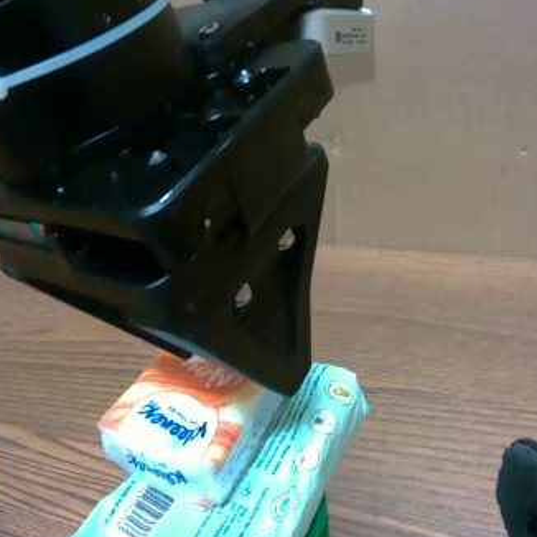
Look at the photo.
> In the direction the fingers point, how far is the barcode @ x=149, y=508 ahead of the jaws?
5.3 centimetres
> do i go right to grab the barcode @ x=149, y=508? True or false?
False
